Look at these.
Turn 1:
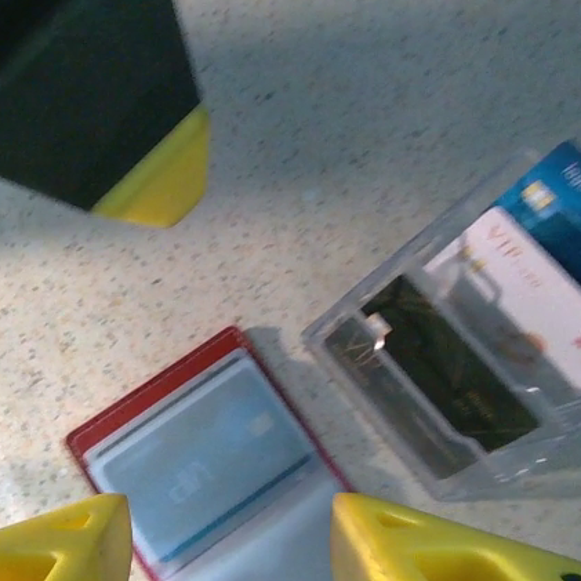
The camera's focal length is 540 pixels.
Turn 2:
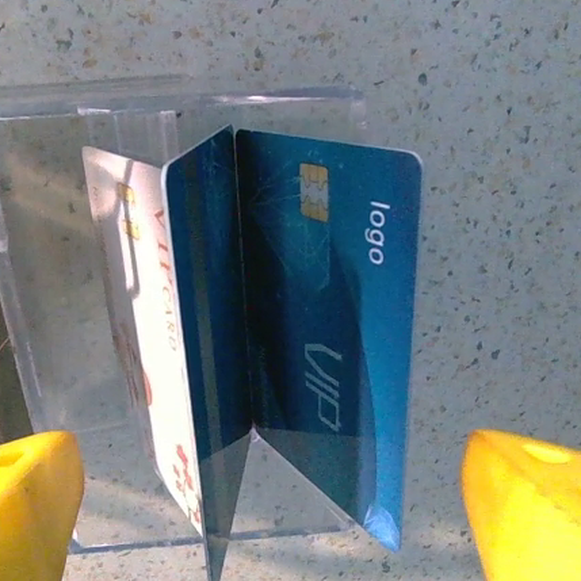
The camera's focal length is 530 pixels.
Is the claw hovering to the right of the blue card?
no
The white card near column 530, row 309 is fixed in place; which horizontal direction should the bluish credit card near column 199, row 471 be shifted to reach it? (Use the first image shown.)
right
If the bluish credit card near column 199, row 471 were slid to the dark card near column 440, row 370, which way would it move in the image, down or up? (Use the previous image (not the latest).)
up
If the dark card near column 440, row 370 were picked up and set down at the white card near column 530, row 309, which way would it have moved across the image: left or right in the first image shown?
right
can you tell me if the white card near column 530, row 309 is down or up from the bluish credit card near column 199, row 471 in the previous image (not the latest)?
up
